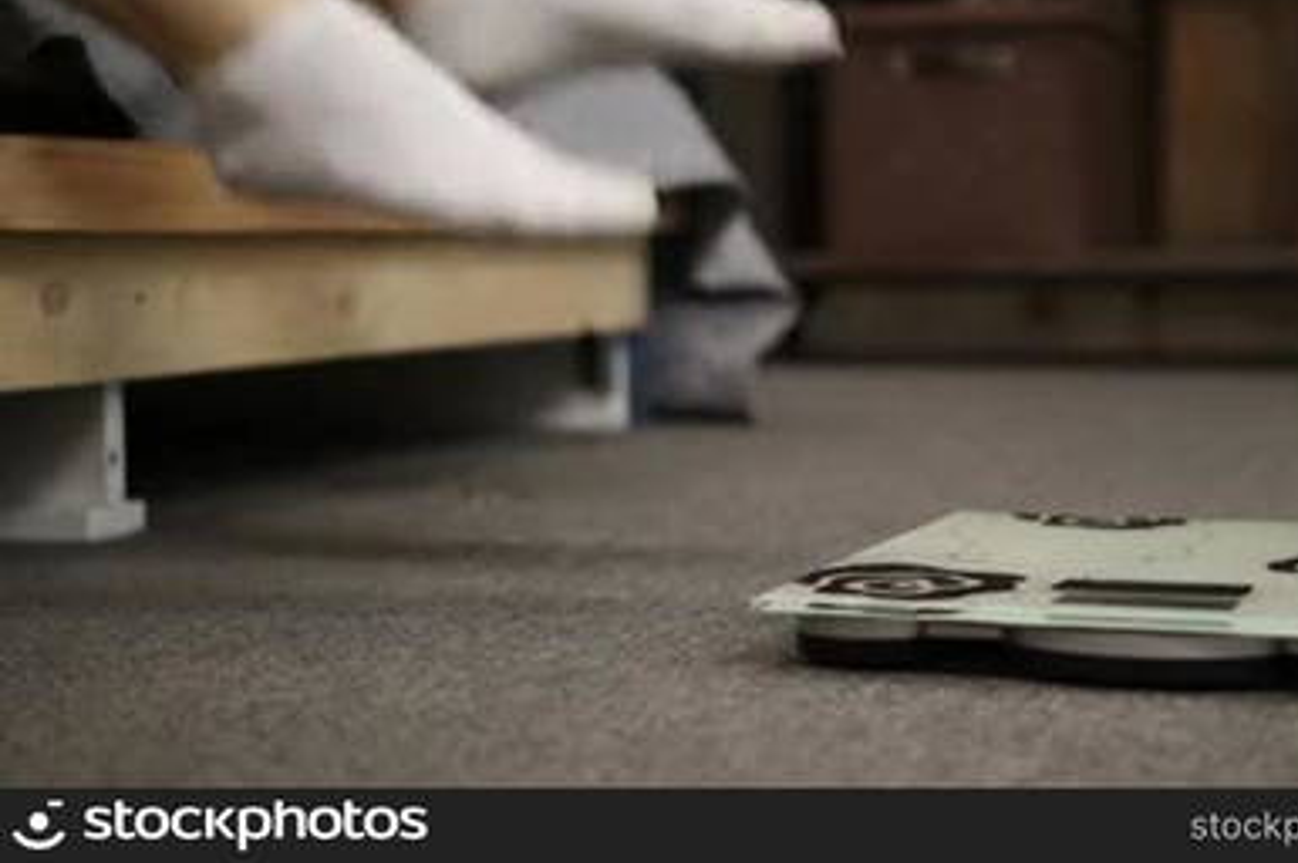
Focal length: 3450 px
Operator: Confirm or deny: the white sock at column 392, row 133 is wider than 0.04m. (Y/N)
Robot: Y
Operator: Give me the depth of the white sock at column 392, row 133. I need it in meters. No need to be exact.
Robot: 1.7m
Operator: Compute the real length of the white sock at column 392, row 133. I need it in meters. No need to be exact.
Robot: 0.2m
